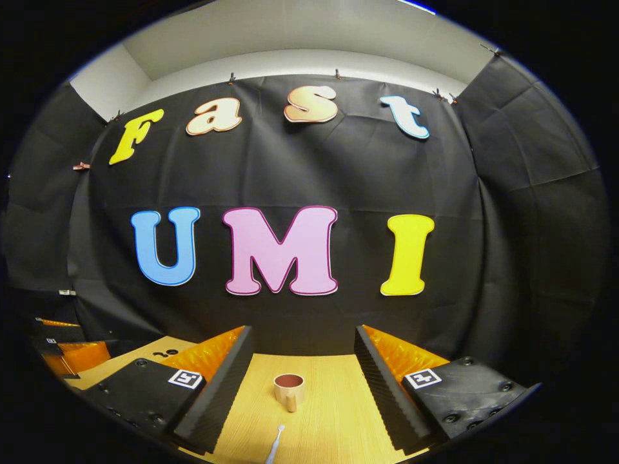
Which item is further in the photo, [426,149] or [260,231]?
[426,149]

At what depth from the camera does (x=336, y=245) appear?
638 millimetres

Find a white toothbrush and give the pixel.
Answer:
(275, 444)

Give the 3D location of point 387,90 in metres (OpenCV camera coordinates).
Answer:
(0.389, -0.795, 0.741)

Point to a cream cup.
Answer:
[288,389]

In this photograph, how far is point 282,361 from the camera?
61.4 centimetres

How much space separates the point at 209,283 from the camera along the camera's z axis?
615 millimetres

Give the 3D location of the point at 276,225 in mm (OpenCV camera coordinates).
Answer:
(-100, -24, 632)

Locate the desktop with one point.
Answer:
[334,413]

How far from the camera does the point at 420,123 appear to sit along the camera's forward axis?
72.1 cm

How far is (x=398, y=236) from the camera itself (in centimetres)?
64.3

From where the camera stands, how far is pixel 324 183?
0.662 metres

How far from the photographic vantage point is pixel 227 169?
64.4cm

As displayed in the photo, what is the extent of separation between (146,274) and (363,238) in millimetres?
804

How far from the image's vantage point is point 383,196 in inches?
25.92

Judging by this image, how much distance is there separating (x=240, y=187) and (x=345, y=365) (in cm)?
78.0

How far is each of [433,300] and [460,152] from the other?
751 mm

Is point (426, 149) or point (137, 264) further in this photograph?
point (426, 149)

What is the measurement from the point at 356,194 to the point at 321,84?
65.4 cm
